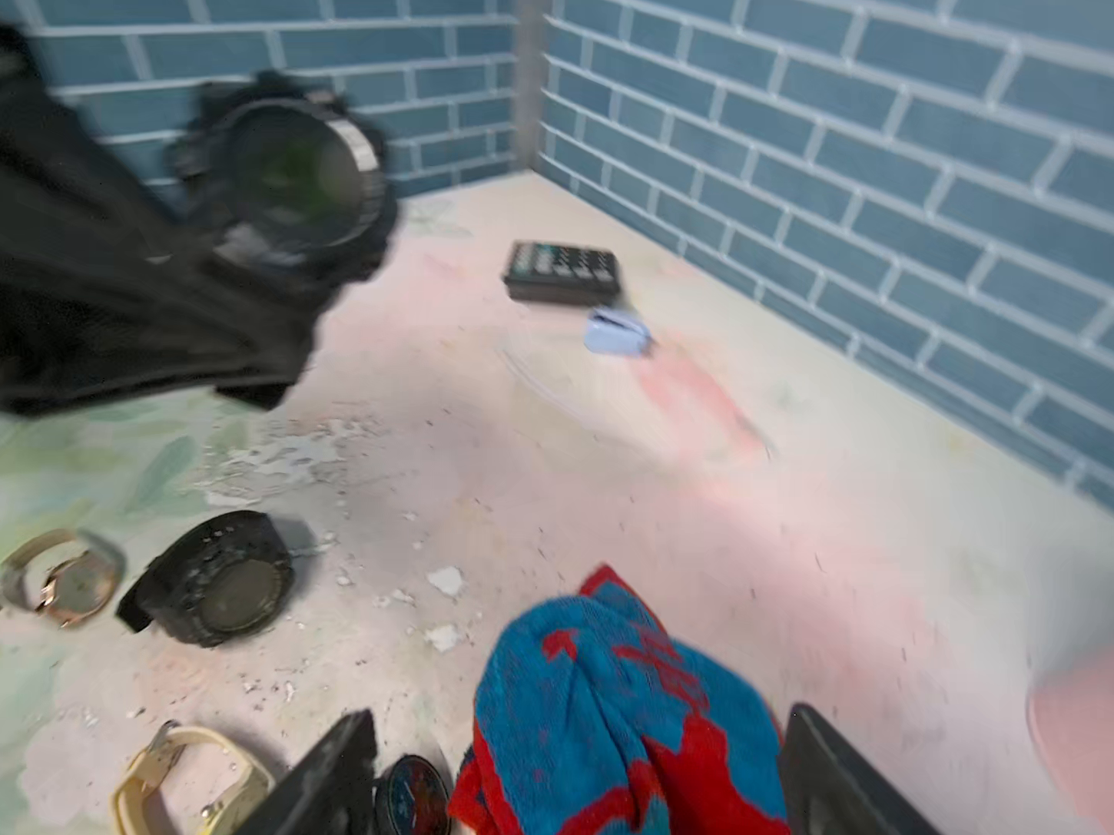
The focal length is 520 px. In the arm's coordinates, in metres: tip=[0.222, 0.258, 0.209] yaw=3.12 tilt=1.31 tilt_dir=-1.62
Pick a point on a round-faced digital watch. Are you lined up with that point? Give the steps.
Round-faced digital watch: pixel (297, 172)
Going straight down, the gripper lands: below the image
Error right in the image ≈ -0.079 m
Error up in the image ≈ 0.108 m
Image right, in the arm's axes = (cos(yaw), sin(yaw)) = (cos(3.12), sin(3.12)) = (-1.000, 0.022)
Image up, in the arm's axes = (-sin(yaw), cos(yaw)) = (-0.022, -1.000)
Move = error right × image right + error up × image up = -0.079 × (-1.000, 0.022) + 0.108 × (-0.022, -1.000) = (0.077, -0.110) m
Target = tip + move = (0.222, 0.258) + (0.077, -0.110) = (0.299, 0.148) m
Length of the move = √(0.077² + (-0.110)²) = 0.134 m
Lined up (within 0.02 m)? 0.134 ≥ 0.02, so no
